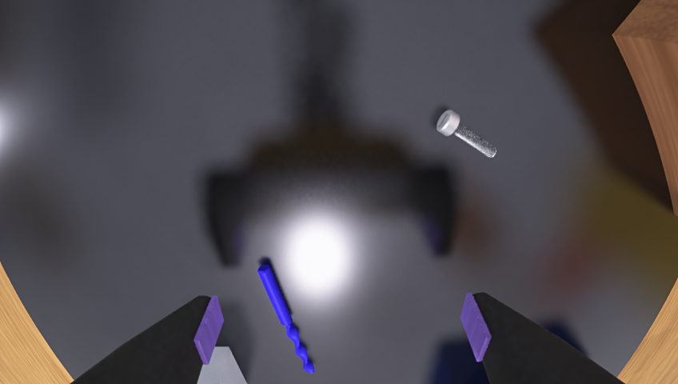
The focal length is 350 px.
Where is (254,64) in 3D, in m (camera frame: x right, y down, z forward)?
(-0.025, -0.037, 0.094)

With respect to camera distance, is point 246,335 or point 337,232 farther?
point 246,335

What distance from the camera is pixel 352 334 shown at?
141 millimetres

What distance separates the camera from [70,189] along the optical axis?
4.23 inches

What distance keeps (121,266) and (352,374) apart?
4.66 inches

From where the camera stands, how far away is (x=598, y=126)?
10.5 cm

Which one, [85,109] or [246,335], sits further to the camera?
[246,335]

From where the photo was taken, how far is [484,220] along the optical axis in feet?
0.393

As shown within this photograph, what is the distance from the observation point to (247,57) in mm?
93

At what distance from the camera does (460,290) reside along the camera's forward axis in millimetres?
134

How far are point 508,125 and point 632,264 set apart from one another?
0.408ft

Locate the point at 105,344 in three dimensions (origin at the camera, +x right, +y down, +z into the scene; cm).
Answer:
(-12.7, 8.2, 14.5)

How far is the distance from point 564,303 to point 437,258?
85 mm

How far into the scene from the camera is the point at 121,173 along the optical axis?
106mm

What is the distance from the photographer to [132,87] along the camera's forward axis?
9.4cm
